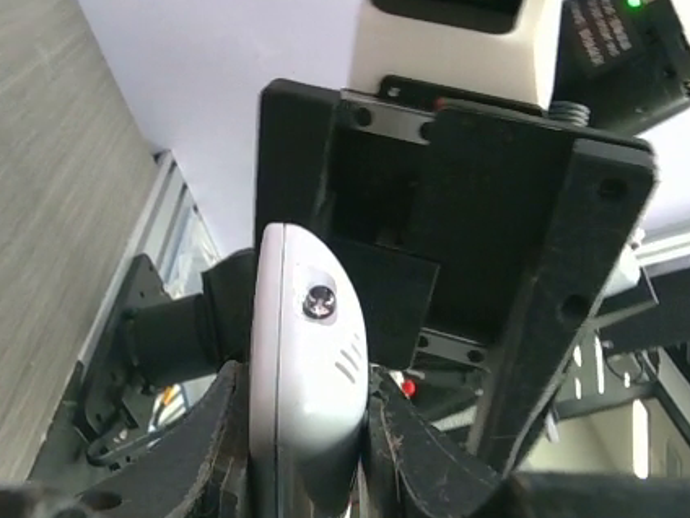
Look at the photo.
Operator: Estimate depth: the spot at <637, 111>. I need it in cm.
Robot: Around 23.7 cm.
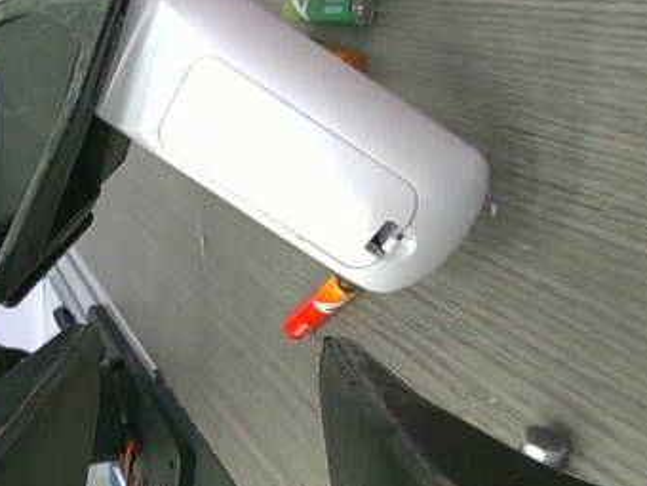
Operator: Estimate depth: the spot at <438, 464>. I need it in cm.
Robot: Around 8.4 cm.
